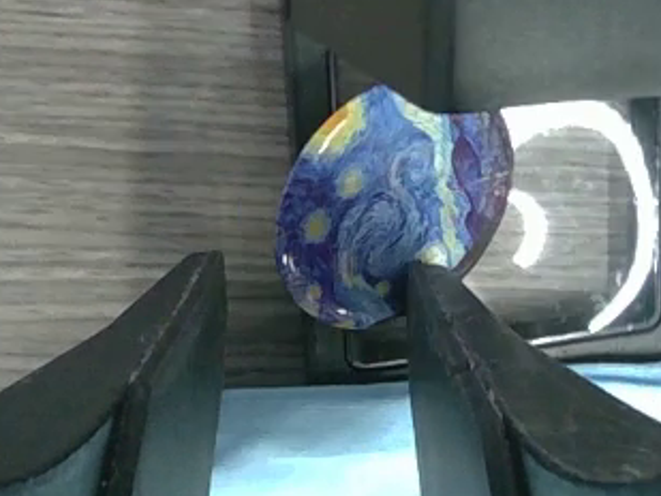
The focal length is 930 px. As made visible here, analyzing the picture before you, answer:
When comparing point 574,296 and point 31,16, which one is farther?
point 574,296

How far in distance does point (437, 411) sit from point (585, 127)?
0.228ft

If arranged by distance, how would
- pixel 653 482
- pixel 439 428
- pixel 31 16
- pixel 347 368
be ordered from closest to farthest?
pixel 653 482, pixel 439 428, pixel 31 16, pixel 347 368

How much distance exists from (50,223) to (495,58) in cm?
8.7

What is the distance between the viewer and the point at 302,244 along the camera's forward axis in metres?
0.135

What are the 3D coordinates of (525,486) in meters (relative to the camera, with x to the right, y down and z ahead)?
(0.014, 0.016, 0.066)

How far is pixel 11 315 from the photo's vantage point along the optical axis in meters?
0.150

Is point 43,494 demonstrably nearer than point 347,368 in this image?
Yes

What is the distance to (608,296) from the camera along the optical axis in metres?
0.164

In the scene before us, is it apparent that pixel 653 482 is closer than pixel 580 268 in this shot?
Yes

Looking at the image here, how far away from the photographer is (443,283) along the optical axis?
0.129m

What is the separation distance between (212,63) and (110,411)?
74 mm

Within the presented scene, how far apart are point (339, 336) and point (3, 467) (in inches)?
3.65

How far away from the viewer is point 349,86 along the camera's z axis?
0.146 metres

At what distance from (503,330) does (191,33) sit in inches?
2.71

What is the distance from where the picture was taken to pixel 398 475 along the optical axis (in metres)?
0.166

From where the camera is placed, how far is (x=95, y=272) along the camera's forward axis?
15.1 centimetres

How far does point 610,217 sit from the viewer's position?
0.161 metres

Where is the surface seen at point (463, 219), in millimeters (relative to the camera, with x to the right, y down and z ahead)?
(21, -5, 143)

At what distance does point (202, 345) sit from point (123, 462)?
0.142ft

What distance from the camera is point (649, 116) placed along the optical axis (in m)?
0.155

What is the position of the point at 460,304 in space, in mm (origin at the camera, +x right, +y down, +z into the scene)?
(17, 7, 120)

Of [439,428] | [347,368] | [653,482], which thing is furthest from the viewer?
[347,368]
